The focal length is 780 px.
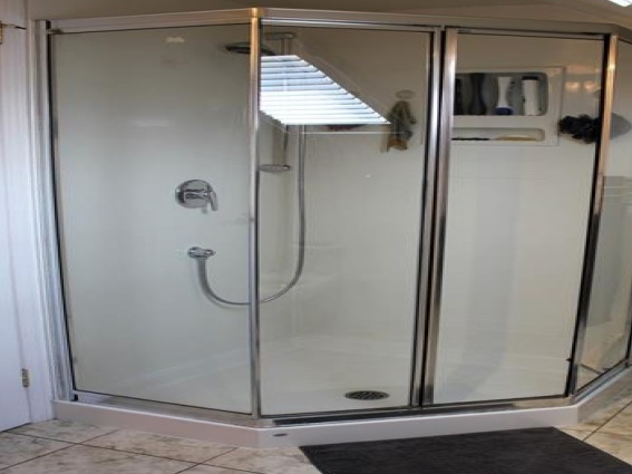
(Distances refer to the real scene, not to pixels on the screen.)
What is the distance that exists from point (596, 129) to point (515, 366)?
1124 millimetres

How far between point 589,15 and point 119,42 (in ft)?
6.95

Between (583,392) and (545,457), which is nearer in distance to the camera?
(545,457)

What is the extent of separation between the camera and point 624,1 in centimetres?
200

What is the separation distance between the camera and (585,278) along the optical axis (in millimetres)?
3342

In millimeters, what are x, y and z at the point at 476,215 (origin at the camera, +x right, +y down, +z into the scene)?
(731, -97, 3502)

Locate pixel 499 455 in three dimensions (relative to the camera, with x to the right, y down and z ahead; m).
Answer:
(0.71, 0.85, 2.97)

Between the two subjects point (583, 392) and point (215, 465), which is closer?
point (215, 465)

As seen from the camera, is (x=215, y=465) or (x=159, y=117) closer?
(x=215, y=465)

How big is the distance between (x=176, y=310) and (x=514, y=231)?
162 centimetres

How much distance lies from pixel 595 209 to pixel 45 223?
234cm

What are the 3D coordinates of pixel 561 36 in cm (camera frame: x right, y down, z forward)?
(101, -83, 316)

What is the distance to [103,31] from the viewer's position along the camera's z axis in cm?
324

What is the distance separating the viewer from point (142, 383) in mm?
3438

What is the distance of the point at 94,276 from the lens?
11.4 ft

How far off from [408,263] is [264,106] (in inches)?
35.4

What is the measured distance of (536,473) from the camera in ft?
9.16

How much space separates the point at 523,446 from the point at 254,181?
1.50 meters

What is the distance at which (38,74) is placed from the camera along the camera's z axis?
10.7 feet

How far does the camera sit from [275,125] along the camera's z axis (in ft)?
10.2

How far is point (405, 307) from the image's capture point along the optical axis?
11.1 ft
